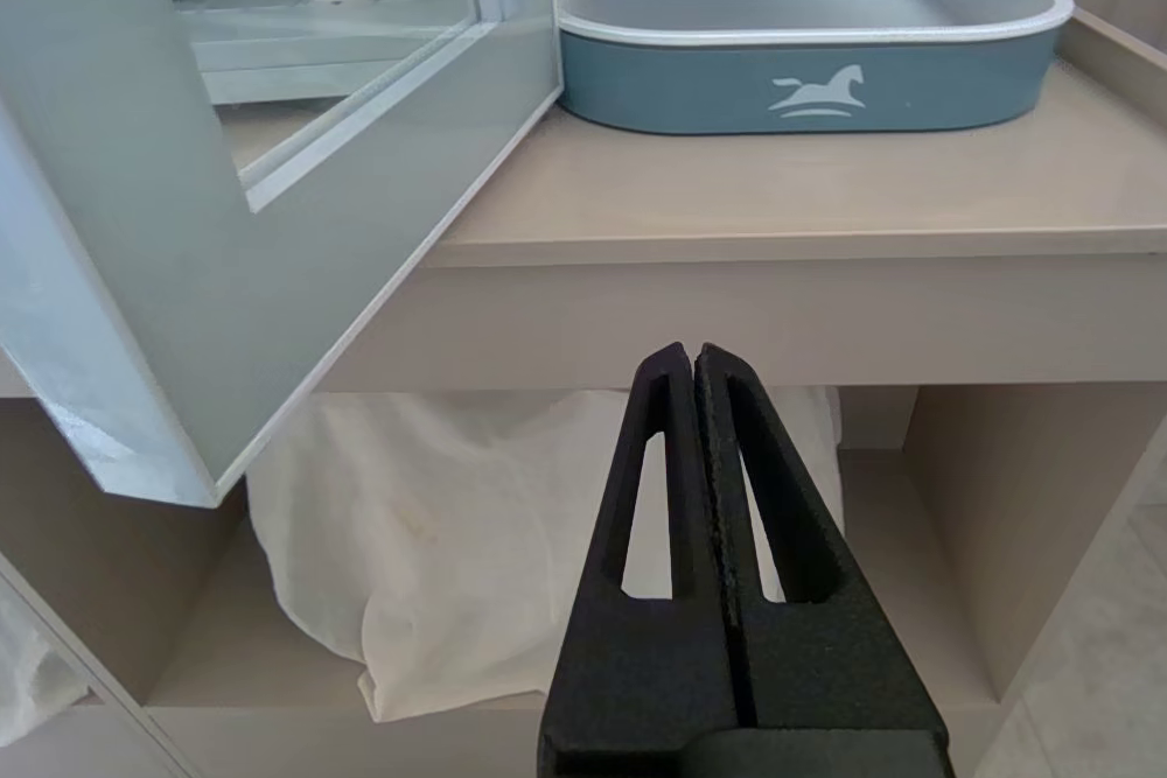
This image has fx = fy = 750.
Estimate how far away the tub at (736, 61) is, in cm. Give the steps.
Actual span ≈ 30.3 cm
Endpoints: (563, 61), (1052, 61)
Span in pixels = 1052 − 563 = 489 px
Depth = focal length × actual span ÷ span in pixels = 750 × 30.3 ÷ 489 = 46.5 cm
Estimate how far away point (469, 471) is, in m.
0.63
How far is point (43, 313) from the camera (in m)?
0.18
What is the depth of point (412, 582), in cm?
68.8
